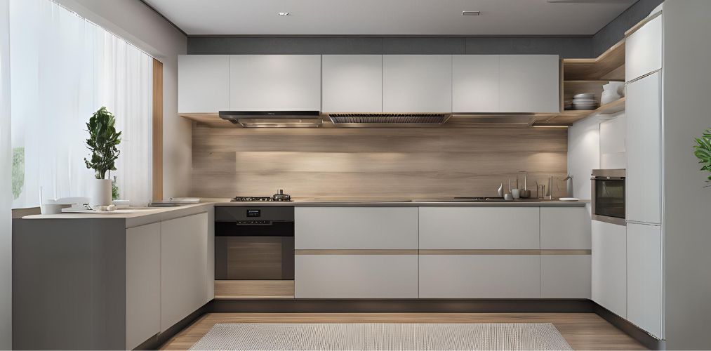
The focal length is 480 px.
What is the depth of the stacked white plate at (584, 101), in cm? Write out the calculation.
Opposite edges: (571, 102), (597, 102)
Real size: about 22.8 cm
Apparent size = 597 - 571 = 26 px
Depth = focal length * real size / apparent size = 480 * 22.8 / 26 = 420.9 cm
